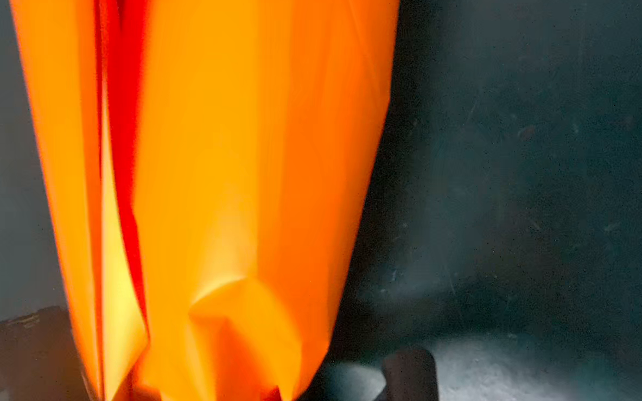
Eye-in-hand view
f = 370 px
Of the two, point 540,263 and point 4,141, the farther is point 4,141.
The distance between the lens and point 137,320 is 0.11 metres.
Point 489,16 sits 0.11 metres from the camera.
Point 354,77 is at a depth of 0.09 metres.
